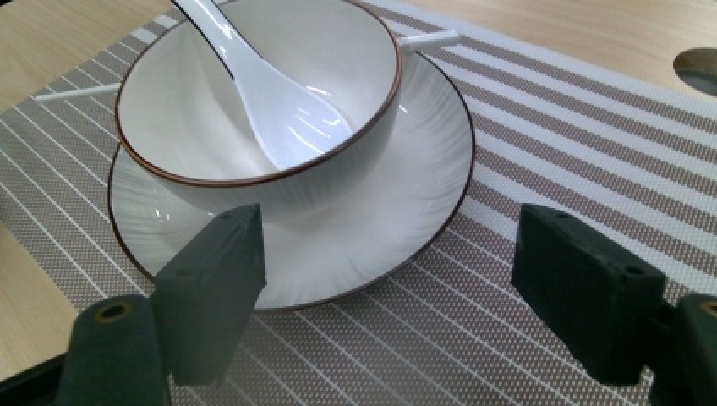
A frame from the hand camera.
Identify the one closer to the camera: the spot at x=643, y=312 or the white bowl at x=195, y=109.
the spot at x=643, y=312
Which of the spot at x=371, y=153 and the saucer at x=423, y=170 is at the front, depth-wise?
the spot at x=371, y=153
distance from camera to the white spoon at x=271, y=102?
approx. 17.8 cm
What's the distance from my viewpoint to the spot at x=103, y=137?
approx. 24.2 cm
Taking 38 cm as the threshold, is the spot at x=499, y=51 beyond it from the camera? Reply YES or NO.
NO
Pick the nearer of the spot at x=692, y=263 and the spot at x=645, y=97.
the spot at x=692, y=263
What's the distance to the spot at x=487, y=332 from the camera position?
approx. 15.8 cm
